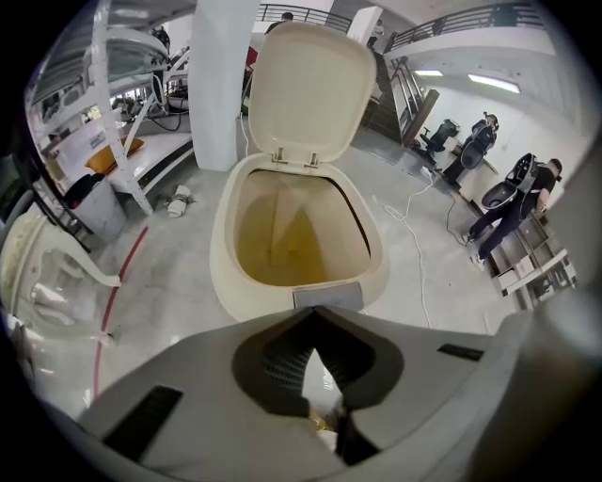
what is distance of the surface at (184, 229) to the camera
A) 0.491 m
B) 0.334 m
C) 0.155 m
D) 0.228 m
A

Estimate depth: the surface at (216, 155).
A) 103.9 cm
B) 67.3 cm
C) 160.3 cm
B

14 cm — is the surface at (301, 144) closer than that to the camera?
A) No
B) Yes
A

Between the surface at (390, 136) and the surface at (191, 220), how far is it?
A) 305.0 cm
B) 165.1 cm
A

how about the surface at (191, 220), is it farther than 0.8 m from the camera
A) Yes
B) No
B

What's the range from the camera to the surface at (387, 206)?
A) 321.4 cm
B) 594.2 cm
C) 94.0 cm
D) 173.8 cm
C

